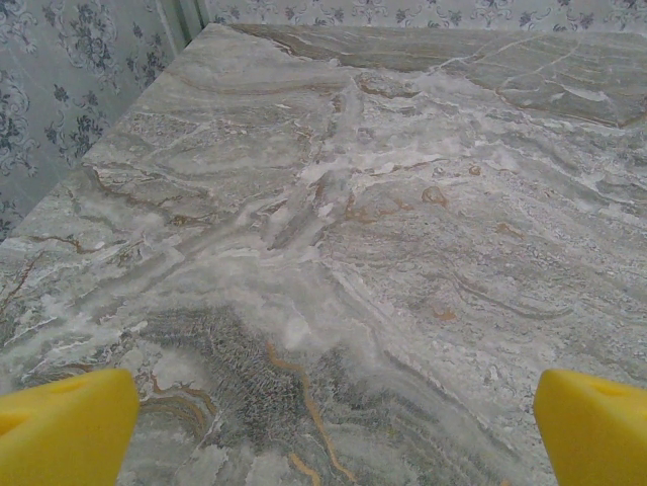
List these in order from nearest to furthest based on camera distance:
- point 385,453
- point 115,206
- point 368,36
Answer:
point 385,453 → point 115,206 → point 368,36

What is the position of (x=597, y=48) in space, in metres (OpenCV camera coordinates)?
(0.219, -0.159, 0.319)

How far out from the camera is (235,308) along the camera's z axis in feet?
0.61

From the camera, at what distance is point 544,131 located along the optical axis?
255 mm

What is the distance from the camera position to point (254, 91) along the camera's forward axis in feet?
1.02

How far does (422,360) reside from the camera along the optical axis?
0.16m

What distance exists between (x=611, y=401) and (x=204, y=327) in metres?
0.15

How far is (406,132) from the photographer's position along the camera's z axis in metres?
0.26

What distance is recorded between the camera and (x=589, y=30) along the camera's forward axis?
1.162 feet

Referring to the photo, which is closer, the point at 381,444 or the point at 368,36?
the point at 381,444

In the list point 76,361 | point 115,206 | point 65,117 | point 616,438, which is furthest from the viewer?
point 65,117

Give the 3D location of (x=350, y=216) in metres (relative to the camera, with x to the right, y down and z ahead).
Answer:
(0.012, -0.015, 0.218)

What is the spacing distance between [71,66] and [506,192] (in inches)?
13.37

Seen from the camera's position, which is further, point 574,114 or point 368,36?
point 368,36

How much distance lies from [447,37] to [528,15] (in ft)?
0.29

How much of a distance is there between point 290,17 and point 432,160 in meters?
0.28

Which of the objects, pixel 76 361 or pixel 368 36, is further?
pixel 368 36

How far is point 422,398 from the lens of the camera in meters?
0.15

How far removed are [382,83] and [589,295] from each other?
0.21 metres

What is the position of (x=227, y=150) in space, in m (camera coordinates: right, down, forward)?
(-0.067, -0.062, 0.264)

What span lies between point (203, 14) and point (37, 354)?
1.281ft

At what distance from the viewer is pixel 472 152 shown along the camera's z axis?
24.6 cm

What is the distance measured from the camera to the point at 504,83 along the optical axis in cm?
29.4
